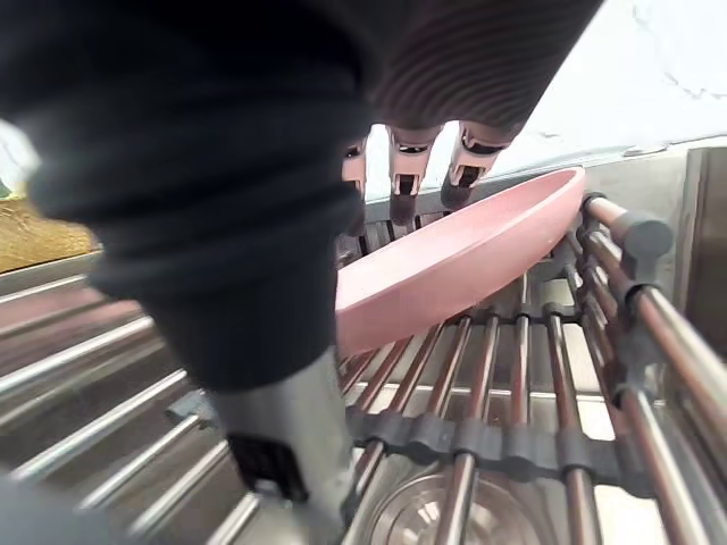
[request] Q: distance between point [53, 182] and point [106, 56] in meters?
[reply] Straight-line distance, point [53, 182] to point [106, 56]: 0.016m.
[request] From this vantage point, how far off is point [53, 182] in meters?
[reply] From the lens, point [53, 182] is about 0.040m away.
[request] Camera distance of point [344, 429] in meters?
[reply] Point [344, 429] sits 0.064m from the camera.
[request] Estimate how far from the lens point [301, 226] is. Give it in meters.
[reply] Point [301, 226] sits 0.045m from the camera.
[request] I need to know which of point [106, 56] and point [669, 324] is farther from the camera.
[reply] Comparing point [669, 324] and point [106, 56], the more distant object is point [669, 324].
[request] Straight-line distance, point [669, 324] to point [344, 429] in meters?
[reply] Measured point to point, point [669, 324] and point [344, 429] are 0.076m apart.
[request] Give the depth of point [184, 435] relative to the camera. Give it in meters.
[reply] Looking through the camera, point [184, 435] is about 0.118m away.
